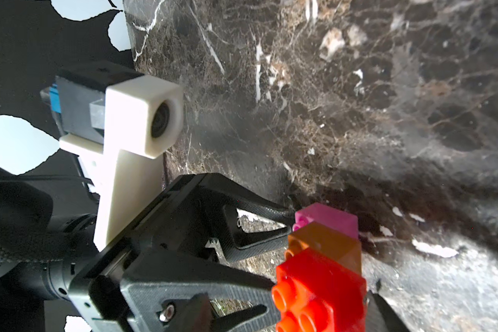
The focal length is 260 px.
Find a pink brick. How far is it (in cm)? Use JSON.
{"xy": [338, 220], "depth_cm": 14.3}
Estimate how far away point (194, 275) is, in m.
0.124
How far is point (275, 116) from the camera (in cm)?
18.6
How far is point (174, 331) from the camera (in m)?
0.073
